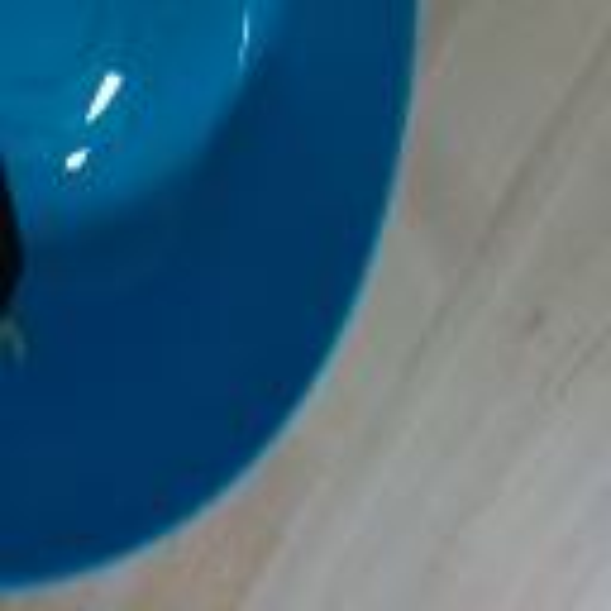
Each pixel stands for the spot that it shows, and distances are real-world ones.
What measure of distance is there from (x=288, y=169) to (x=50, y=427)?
0.191 feet

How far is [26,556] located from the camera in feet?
0.315

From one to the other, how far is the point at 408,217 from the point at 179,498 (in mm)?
78

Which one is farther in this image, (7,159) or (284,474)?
(284,474)

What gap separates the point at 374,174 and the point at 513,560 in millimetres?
164

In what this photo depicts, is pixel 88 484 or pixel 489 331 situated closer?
pixel 88 484

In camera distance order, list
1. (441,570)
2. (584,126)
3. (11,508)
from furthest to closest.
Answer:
1. (441,570)
2. (584,126)
3. (11,508)

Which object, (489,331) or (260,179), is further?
(489,331)

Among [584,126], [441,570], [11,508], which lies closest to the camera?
[11,508]

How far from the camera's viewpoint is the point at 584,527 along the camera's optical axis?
220 millimetres

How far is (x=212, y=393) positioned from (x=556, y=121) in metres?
0.098

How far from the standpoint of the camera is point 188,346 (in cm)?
11.9

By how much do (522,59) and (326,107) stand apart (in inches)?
2.30

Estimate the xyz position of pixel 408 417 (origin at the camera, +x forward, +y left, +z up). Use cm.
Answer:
(17.7, -3.1, -2.6)

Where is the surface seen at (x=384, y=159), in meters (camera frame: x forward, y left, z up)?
(0.094, -0.012, 0.017)

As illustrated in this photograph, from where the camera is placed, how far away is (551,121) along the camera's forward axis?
0.146 m

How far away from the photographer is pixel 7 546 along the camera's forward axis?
3.79 inches

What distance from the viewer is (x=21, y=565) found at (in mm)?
95

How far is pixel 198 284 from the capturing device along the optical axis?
0.124 m

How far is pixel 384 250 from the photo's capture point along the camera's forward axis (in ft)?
0.494

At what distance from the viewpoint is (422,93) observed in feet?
0.445

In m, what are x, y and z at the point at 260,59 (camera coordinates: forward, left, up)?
(0.122, 0.010, 0.038)
